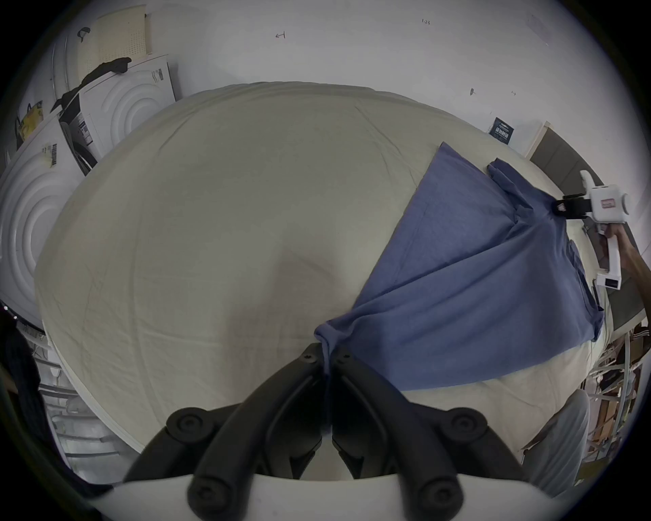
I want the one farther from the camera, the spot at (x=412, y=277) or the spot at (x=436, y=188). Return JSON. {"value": "spot at (x=436, y=188)"}
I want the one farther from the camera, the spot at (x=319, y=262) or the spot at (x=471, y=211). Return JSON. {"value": "spot at (x=471, y=211)"}
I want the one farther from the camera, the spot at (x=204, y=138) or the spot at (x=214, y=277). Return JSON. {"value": "spot at (x=204, y=138)"}
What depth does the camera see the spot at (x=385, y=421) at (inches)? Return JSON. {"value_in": 1.8}
